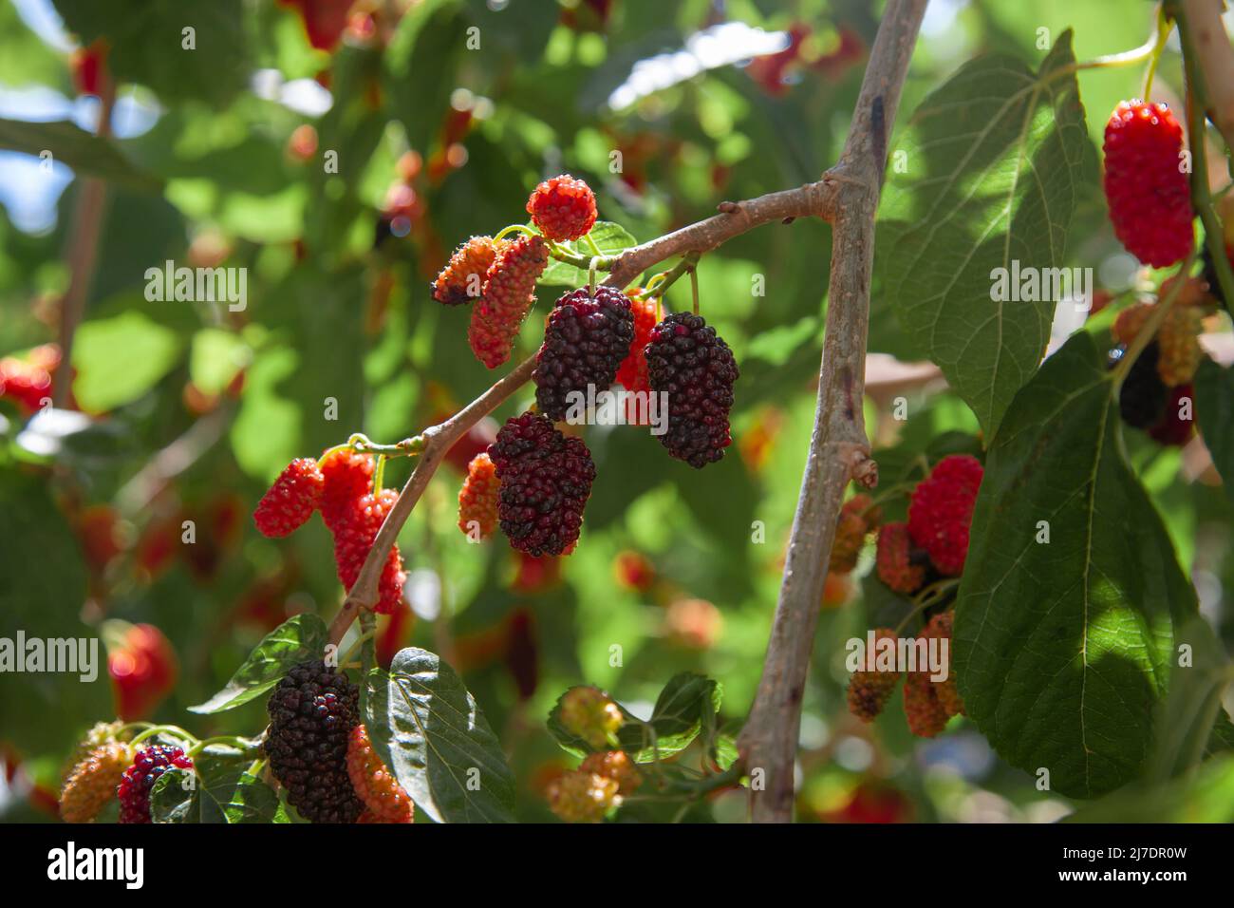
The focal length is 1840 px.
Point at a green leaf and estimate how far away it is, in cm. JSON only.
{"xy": [1066, 588], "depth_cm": 28.6}
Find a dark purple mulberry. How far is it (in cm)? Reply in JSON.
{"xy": [313, 742], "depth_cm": 25.5}
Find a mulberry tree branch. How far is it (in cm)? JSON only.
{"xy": [830, 426], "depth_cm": 24.1}
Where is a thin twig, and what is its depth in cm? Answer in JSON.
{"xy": [522, 374], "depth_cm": 25.3}
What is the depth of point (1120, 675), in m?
0.281
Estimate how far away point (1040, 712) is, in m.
0.281
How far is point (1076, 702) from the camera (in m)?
0.280
